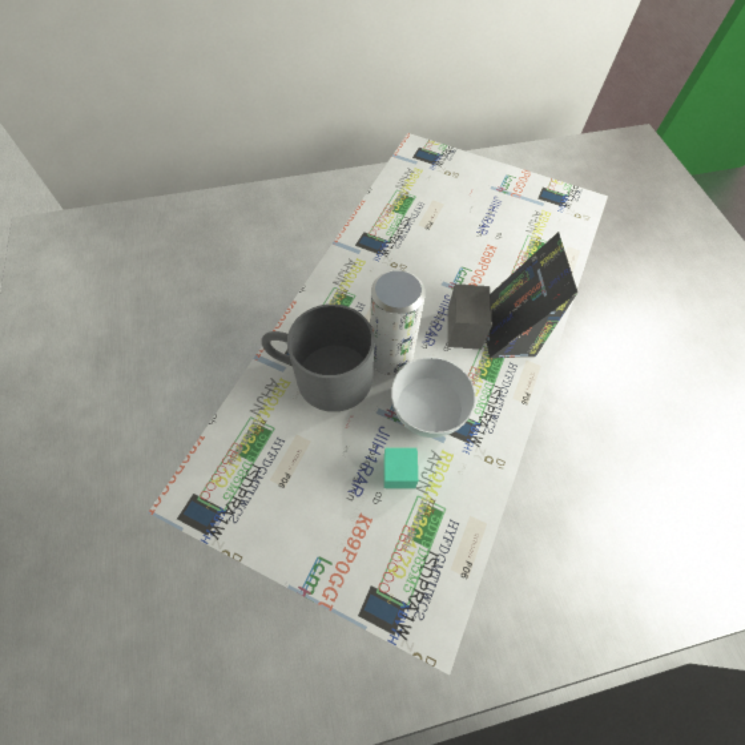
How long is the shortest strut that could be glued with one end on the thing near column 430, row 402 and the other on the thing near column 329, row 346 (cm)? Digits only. 2.7
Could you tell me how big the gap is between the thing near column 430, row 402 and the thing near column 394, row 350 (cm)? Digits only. 0.8
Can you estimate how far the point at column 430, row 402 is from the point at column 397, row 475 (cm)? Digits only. 10.5
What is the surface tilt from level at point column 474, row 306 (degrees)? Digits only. 0
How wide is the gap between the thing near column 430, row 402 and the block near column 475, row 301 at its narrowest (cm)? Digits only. 4.2
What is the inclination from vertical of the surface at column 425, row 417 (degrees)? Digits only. 90
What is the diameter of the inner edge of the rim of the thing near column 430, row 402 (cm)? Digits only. 8.8
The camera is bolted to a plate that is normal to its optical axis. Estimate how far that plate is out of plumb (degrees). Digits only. 62
